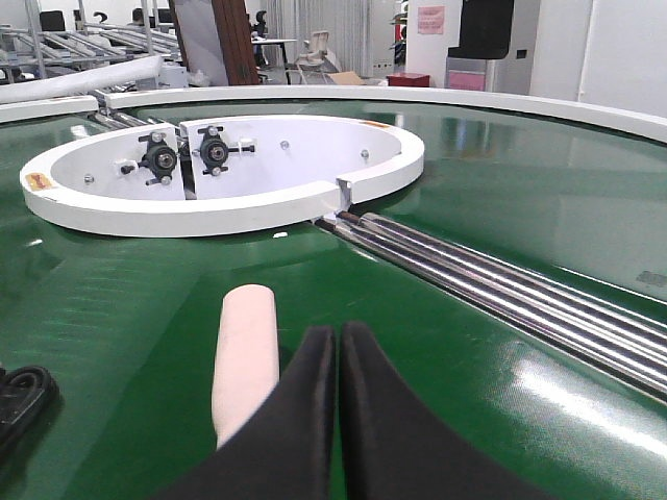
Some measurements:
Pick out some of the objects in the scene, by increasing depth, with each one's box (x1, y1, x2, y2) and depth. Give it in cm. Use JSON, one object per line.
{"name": "pale pink cylindrical object", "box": [212, 284, 279, 448], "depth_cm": 29.6}
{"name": "black plastic object", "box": [0, 367, 58, 460], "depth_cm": 34.0}
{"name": "silver metal rod", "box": [331, 218, 667, 401], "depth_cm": 38.4}
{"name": "black plastic object", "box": [138, 132, 177, 185], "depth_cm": 101.6}
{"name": "black plastic object", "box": [198, 126, 229, 176], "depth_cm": 109.4}

